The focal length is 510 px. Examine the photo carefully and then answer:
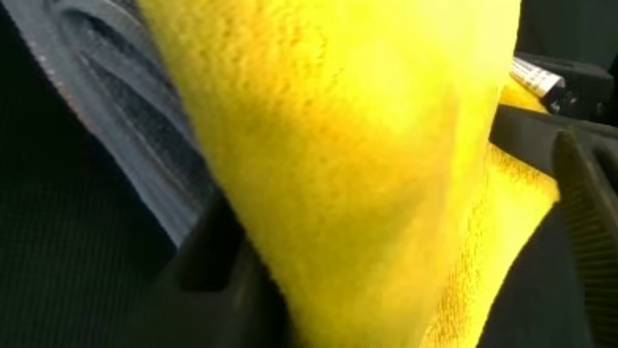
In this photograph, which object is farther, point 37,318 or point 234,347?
point 37,318

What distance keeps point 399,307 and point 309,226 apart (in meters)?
0.024

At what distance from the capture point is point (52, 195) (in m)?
0.146

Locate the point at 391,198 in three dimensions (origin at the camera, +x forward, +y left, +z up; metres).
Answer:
(0.087, -0.014, -0.004)

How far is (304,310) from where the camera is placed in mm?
85

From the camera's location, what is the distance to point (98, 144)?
153mm

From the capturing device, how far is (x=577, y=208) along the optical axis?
0.337ft

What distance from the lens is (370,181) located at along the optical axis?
8.5cm

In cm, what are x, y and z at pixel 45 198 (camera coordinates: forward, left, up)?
(14.5, 6.9, -0.6)

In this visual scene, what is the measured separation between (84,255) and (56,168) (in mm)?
25

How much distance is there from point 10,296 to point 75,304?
0.015m

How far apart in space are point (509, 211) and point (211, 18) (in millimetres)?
100

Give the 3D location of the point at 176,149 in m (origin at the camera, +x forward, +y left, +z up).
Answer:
(0.148, 0.036, 0.007)

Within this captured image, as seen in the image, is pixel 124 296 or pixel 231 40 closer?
pixel 231 40

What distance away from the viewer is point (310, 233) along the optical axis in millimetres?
83

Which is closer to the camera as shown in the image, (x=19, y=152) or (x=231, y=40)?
(x=231, y=40)

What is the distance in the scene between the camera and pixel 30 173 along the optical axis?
14.3 centimetres

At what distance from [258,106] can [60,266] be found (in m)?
0.094

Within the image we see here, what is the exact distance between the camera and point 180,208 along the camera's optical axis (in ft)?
0.497

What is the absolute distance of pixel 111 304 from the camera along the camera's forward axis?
0.503 ft

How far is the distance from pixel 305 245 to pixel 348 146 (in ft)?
0.057
